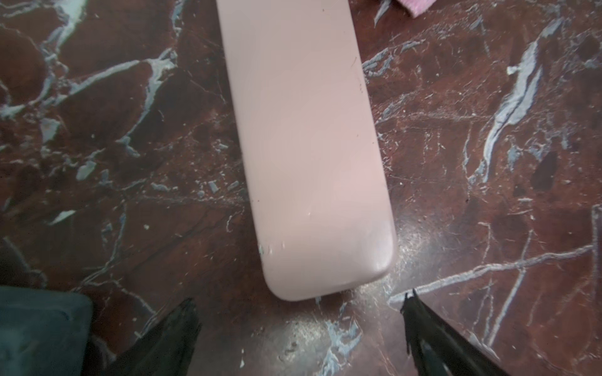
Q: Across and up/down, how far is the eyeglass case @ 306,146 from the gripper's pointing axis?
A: right 0.3 centimeters and up 5.8 centimeters
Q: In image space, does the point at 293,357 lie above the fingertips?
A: no
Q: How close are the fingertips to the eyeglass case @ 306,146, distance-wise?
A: 6.9 centimeters
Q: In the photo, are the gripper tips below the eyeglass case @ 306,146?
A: yes
